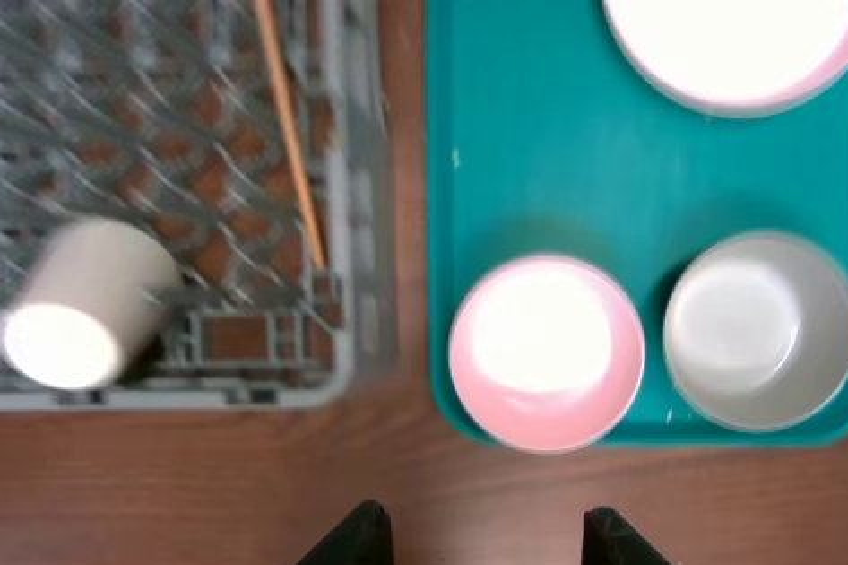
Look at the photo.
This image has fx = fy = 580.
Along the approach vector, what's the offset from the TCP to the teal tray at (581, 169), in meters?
0.332 m.
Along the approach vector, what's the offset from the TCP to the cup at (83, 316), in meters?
0.200 m.
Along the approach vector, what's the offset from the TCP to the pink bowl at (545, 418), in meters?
0.241 m.
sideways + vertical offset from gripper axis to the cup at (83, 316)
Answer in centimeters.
To center the cup at (83, 316) on the tool axis, the gripper moves 21.1 cm to the left and 5.6 cm down.
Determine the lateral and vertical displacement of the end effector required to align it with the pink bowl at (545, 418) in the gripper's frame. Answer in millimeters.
Move 36 mm to the right and 148 mm down.
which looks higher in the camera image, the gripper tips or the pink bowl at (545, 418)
The pink bowl at (545, 418) is higher in the camera image.
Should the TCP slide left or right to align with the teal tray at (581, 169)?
It's right for the teal tray at (581, 169).
